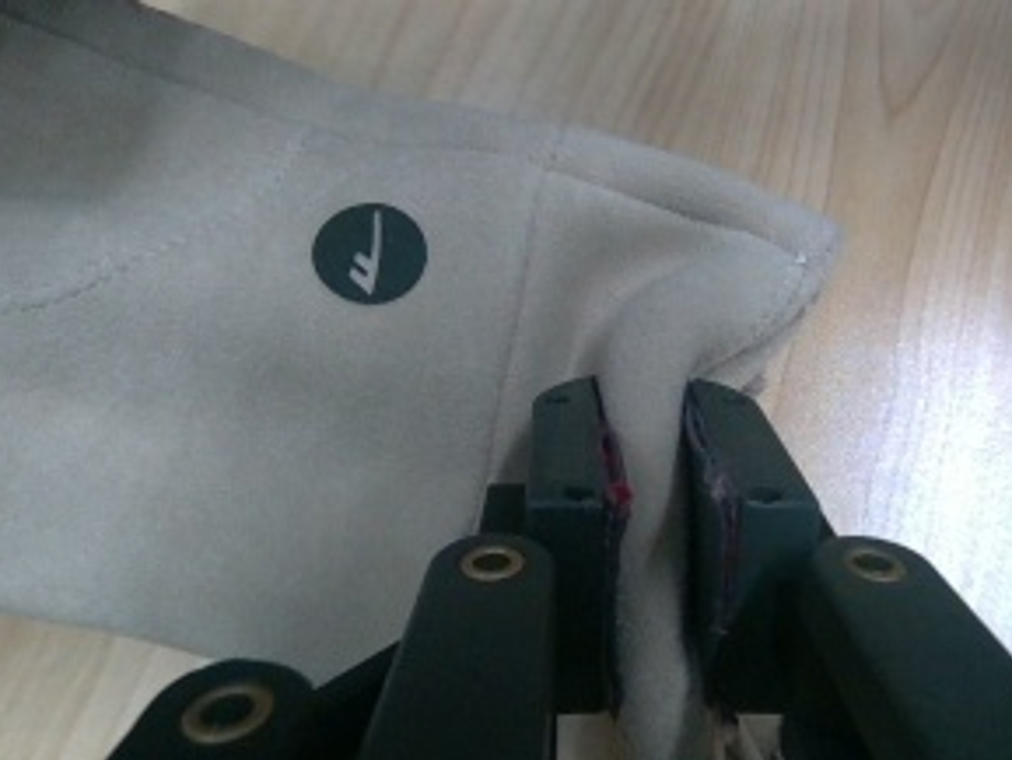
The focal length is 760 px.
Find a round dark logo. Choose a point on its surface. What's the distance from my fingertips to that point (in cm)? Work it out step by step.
Where the fingertips would meet: at (632, 471), depth ≈ 11.4 cm
Round dark logo: at (369, 253), depth ≈ 13.4 cm
Forward = object depth − fingertip depth = 13.4 − 11.4 = 2.0 cm
Right of the fingertips ≈ -4.5 cm
Down from the fingertips ≈ -3.7 cm
Distance = √(forward² + right² + down²) = √(2.0² + (-4.5)² + (-3.7)²) = 6.2 cm
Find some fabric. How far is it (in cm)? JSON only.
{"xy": [127, 197], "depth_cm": 14.3}
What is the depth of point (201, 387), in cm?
12.7
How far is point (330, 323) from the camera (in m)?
0.130
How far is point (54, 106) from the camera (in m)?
0.155
